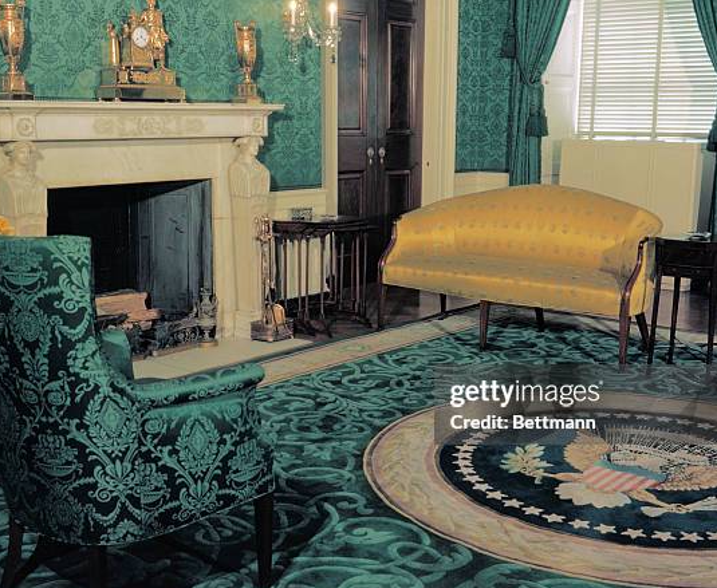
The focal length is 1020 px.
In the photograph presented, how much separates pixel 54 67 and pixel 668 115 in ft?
16.9

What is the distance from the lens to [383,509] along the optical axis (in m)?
3.63

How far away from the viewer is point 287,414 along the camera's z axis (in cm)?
472

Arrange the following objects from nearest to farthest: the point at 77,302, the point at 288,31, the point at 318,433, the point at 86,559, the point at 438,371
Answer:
the point at 77,302 < the point at 86,559 < the point at 318,433 < the point at 438,371 < the point at 288,31

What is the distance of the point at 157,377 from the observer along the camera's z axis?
539 cm

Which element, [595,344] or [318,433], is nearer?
[318,433]

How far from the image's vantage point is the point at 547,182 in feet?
29.4

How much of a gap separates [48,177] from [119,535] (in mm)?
3012

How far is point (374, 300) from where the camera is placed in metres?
7.64

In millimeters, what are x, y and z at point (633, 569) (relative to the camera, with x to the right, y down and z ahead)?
(845, 850, 3152)

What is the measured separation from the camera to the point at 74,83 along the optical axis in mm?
5470

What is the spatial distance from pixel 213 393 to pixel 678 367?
359cm

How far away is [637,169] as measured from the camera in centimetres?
834

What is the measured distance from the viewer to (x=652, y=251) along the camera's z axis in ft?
18.6

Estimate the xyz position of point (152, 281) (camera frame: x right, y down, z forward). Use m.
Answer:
(-1.29, -0.08, 6.39)

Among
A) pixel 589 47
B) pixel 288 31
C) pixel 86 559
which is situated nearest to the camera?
pixel 86 559

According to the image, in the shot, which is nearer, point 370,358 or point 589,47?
point 370,358

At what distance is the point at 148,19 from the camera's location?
18.5 ft

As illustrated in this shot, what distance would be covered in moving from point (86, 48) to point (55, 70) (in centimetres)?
23

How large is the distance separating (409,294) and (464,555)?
15.8 feet

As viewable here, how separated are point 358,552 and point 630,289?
110 inches

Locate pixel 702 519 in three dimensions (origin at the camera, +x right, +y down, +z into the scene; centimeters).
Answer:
(119, 78, 355)

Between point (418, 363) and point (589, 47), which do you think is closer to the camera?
point (418, 363)
